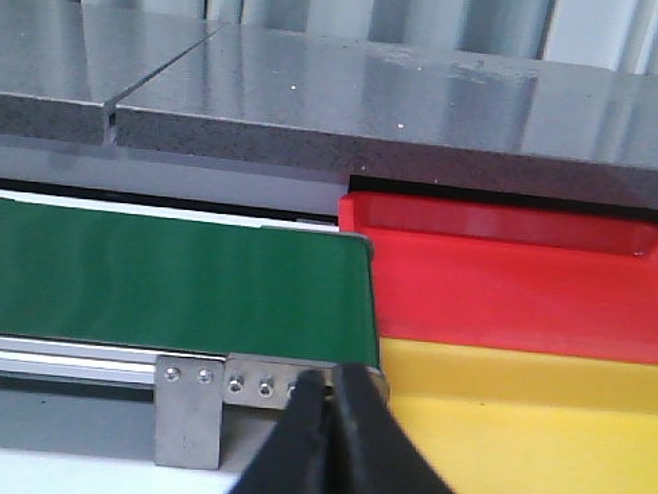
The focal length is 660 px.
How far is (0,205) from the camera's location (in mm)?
440

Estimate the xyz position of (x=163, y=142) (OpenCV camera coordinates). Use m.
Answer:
(-0.151, -0.096, 0.604)

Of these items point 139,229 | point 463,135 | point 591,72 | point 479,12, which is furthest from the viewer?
point 479,12

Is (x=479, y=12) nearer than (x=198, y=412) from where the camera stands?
No

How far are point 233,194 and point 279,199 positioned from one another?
4.5 cm

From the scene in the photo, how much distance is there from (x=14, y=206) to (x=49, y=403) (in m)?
0.139

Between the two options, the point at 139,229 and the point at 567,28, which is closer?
the point at 139,229

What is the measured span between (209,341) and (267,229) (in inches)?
5.43

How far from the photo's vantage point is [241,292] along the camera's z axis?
1.231 ft

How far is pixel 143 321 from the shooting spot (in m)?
0.339

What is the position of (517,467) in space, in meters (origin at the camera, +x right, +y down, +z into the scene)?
(0.104, 0.122, 0.371)

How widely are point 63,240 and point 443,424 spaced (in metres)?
0.255

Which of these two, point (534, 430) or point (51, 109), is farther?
point (51, 109)

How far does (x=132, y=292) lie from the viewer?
1.192 ft

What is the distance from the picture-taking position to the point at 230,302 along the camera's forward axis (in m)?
0.365

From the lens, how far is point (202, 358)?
319mm

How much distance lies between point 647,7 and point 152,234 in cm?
101.3

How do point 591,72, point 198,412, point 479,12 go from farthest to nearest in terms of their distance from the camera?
point 479,12 → point 591,72 → point 198,412

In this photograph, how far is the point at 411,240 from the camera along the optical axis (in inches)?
24.65

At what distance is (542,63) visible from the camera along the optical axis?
111.6cm

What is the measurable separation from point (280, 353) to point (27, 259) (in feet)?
0.541

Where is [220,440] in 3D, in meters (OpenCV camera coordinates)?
(-0.056, 0.099, 0.341)

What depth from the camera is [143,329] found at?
0.333m
